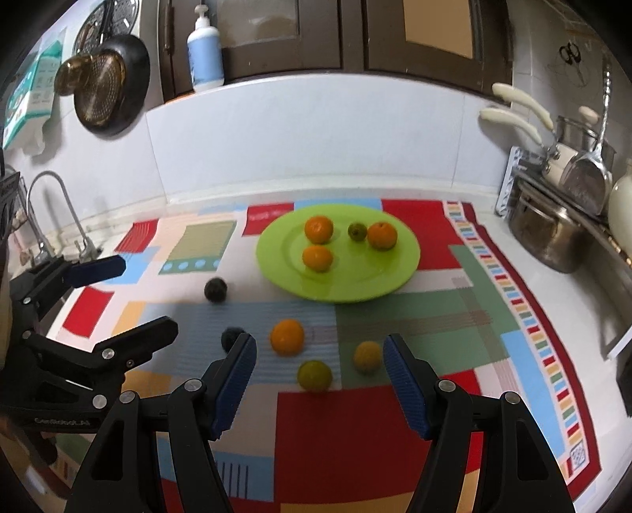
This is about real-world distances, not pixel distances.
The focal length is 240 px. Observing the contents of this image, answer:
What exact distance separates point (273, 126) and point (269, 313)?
0.987 ft

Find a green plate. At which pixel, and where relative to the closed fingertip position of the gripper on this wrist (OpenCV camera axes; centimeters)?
[356, 276], offset (4.2, -3.0, 15.9)

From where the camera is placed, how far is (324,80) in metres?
0.297

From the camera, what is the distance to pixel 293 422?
16.8cm

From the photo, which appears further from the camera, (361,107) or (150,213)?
(150,213)

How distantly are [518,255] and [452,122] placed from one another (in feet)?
0.874

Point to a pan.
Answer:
(107, 83)

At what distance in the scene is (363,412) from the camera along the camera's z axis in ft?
0.569

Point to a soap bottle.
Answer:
[205, 55]

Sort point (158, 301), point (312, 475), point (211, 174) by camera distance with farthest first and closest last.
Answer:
point (211, 174) → point (158, 301) → point (312, 475)

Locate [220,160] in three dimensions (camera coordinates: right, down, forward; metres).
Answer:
(-0.179, -0.200, 0.380)

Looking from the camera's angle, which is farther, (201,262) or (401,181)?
(401,181)

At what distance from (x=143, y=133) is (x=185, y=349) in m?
0.411

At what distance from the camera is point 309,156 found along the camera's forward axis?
38.6cm

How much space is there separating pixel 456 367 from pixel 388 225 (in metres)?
0.198

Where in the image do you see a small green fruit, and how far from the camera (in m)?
(358, 231), 0.334 m

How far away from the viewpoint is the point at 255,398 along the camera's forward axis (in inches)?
7.27

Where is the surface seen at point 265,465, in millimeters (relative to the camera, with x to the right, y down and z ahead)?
(-41, 149, 139)

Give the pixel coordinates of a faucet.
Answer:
[88, 245]

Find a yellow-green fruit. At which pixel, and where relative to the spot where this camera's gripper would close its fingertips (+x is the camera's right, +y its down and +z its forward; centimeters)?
(315, 375), offset (-0.4, 4.6, 5.1)

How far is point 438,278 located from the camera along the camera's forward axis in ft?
0.946

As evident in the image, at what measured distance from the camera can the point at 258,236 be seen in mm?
374

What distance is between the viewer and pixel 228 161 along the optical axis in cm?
38.3
